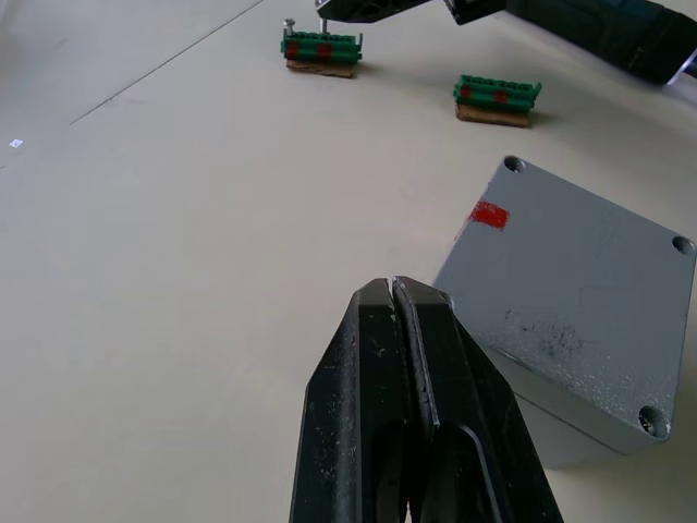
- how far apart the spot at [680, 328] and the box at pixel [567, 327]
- 1.3 inches
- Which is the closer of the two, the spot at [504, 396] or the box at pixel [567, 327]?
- the spot at [504, 396]
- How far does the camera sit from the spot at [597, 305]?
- 4.7 inches
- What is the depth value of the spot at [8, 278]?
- 6.6 inches
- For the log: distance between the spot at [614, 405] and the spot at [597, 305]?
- 1.1 inches
